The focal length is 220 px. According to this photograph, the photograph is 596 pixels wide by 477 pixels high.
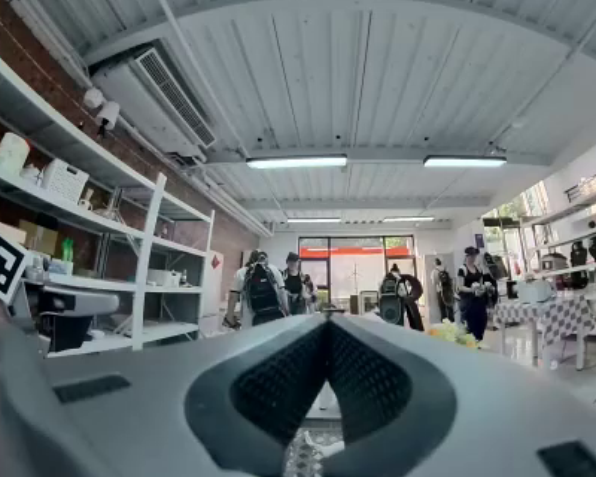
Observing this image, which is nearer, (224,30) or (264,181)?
(224,30)

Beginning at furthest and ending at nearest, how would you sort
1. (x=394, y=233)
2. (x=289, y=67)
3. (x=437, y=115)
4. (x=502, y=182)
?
1. (x=394, y=233)
2. (x=502, y=182)
3. (x=437, y=115)
4. (x=289, y=67)

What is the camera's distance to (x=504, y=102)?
1.53m

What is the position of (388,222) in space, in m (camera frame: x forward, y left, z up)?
(5.008, -2.116, 0.337)

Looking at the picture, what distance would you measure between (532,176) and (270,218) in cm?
548.1

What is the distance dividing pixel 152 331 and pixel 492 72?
3969 mm

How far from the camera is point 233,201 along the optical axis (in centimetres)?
398.4

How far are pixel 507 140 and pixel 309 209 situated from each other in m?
3.75

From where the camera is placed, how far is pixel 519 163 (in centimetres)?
225.9

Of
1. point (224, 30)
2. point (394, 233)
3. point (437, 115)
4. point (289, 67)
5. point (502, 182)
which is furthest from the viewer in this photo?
point (394, 233)

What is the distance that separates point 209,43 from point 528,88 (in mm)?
3156

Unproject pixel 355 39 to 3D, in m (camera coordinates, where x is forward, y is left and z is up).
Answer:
(1.307, -0.409, 1.551)

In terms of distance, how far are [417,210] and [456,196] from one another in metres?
0.93

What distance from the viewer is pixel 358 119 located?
2262mm

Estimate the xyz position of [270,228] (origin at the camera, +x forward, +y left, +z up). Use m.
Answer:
(5.423, 0.663, 0.227)

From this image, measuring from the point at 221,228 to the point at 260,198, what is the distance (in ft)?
3.40

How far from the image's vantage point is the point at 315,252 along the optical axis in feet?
17.02

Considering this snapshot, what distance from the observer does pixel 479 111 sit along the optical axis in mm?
1755

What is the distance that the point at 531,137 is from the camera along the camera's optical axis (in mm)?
1900

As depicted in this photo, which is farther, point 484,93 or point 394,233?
point 394,233

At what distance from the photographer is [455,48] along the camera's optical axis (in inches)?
45.74

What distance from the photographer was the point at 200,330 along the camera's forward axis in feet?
8.65
